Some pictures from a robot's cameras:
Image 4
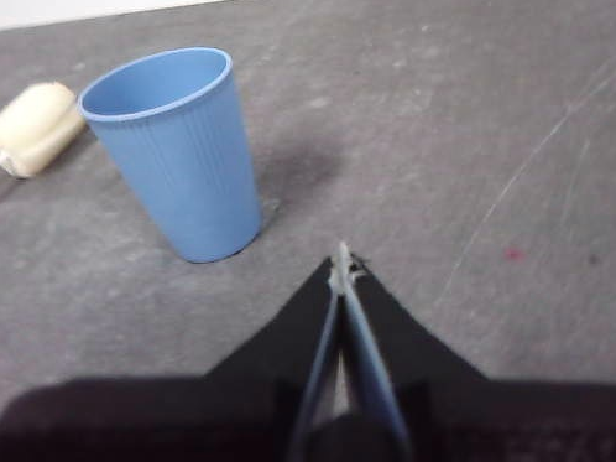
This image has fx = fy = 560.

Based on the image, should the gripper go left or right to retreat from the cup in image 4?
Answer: Right.
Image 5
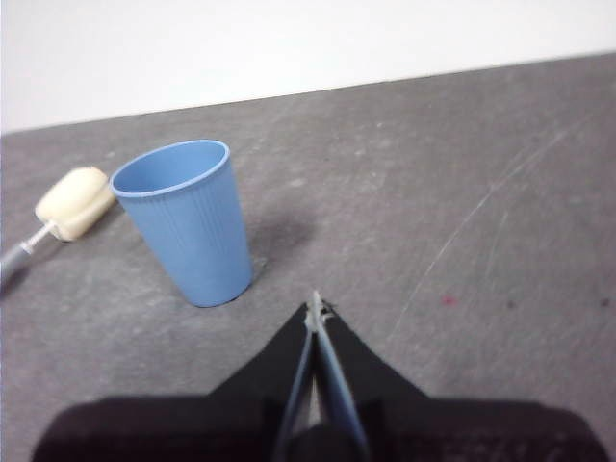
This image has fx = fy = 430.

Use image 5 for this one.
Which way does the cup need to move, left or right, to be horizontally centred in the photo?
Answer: Right.
